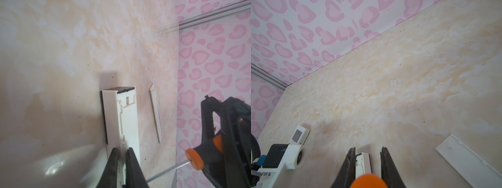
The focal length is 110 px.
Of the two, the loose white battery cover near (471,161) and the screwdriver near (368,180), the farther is the loose white battery cover.
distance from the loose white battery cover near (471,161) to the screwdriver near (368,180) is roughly 5.4 in
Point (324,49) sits 17.7 in from the camera.
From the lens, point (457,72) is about 7.6 in away.
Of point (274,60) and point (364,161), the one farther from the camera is point (274,60).
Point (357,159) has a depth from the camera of 6.6 in.
